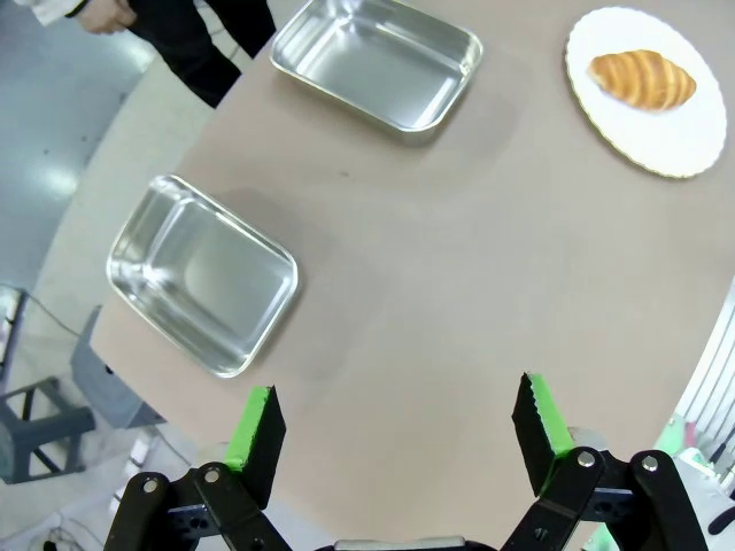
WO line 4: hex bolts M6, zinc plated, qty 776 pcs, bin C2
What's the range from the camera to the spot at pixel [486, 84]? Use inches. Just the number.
15.3

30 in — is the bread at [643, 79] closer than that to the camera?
yes

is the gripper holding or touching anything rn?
No, nothing

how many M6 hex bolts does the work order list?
The work order lists 776 pcs.

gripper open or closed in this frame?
The gripper is open, with its jaws spread wide apart.

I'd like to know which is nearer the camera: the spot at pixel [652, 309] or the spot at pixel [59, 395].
spot at pixel [652, 309]

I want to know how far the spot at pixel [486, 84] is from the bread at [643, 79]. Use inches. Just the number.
6.9

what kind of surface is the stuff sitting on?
It's all on a plain beige tabletop.

